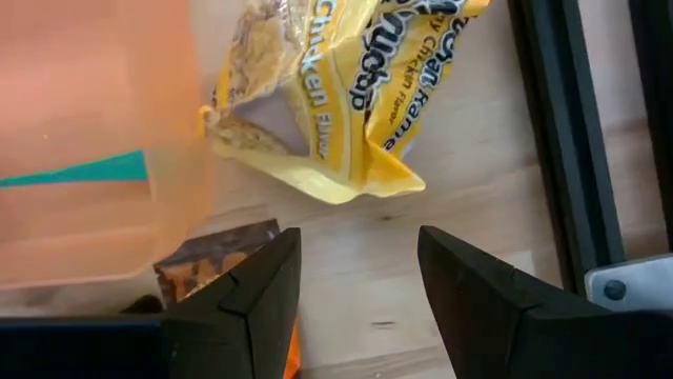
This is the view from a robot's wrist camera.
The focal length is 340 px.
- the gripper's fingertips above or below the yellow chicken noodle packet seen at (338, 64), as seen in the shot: below
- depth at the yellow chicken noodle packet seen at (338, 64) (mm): 129
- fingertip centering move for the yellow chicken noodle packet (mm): 9 to the left / 54 up
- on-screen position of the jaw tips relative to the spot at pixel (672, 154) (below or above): below
